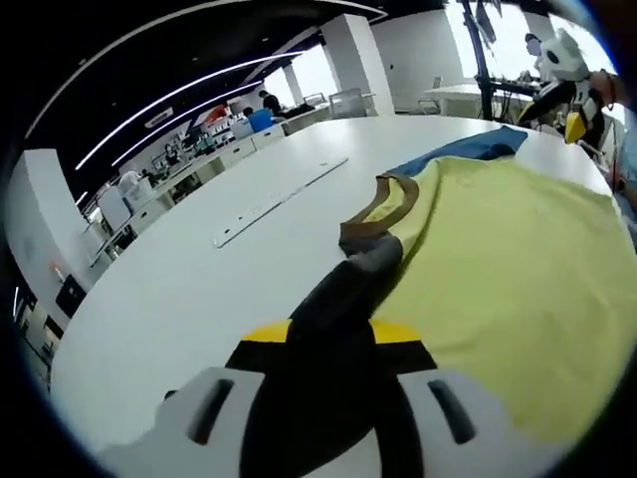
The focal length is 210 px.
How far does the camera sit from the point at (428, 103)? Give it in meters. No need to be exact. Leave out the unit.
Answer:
2.2
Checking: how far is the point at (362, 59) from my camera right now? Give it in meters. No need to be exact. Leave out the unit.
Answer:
3.0
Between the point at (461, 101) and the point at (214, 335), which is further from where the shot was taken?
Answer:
point at (461, 101)
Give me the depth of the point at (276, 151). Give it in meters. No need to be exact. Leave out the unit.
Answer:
0.7
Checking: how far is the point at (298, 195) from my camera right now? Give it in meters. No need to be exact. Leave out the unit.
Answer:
0.3
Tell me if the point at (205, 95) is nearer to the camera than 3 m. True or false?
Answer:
False.
